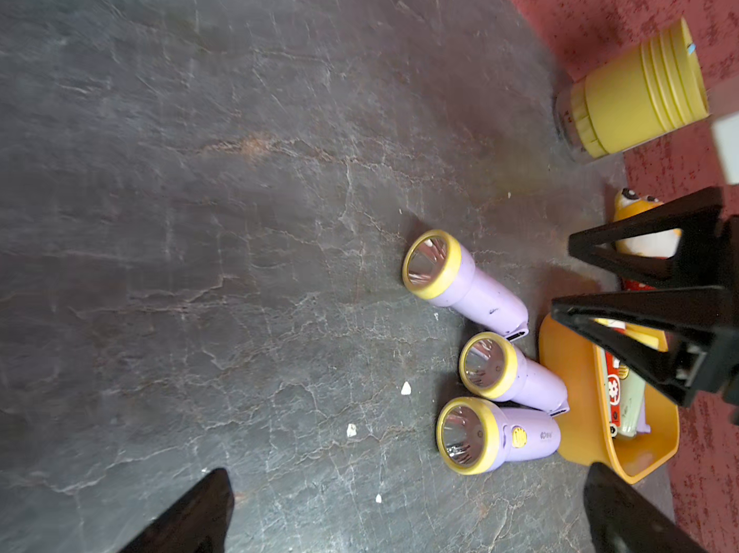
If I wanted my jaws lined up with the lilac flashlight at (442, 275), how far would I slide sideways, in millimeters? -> Right by 21 mm.
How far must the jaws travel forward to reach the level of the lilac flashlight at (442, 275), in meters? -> 0.142 m.
